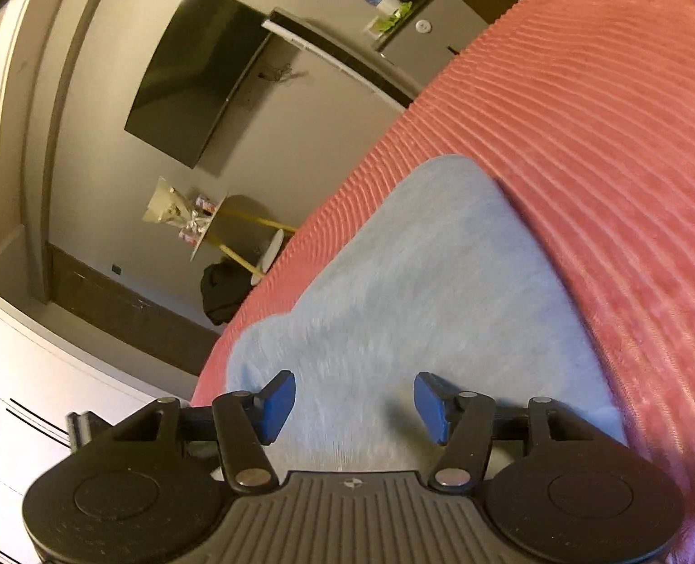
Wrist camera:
The estimated depth of the surface at 227,214 from the camera is 196 cm.
The surface at 238,247 has a depth from the camera of 221 cm.
From the lens, the surface at 73,260 is about 240 cm away.
In camera coordinates, the surface at 102,236 has a depth of 221 cm.
